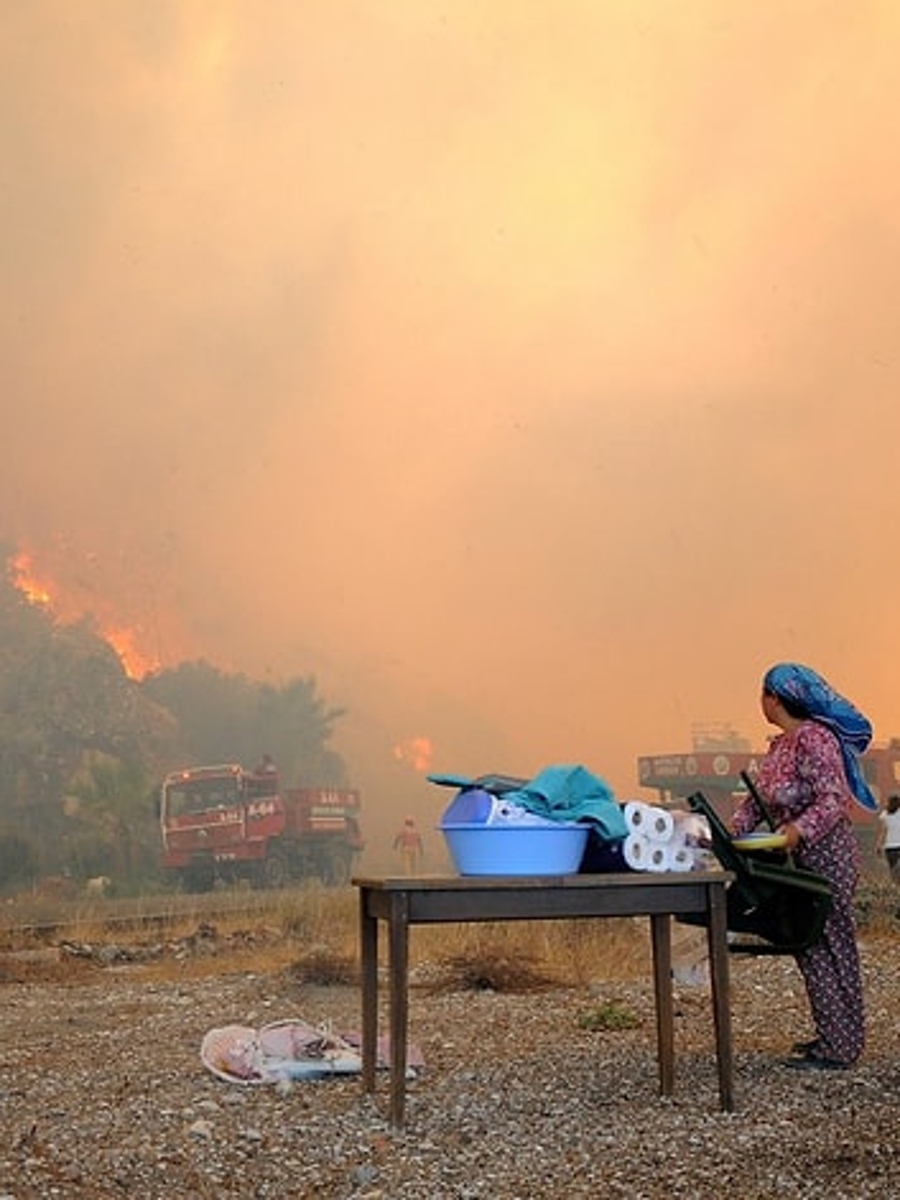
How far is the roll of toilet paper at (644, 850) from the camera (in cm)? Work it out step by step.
Edge pixels: (623, 853), (671, 853)
Real size ~ 21.6 cm
Apparent size = 671 - 623 = 48 px
Focal length ~ 1520 px
Distance = focal length * real size / apparent size = 1520 * 21.6 / 48 = 684.0 cm
